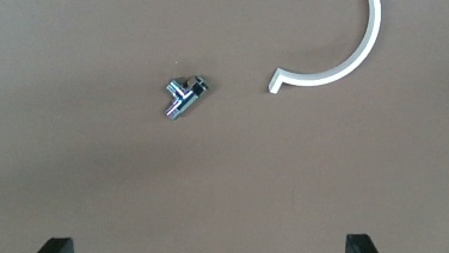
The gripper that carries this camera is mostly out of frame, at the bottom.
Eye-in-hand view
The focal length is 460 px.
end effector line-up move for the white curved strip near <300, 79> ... 0.078 metres right, 0.021 metres up
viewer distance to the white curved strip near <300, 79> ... 0.539 metres
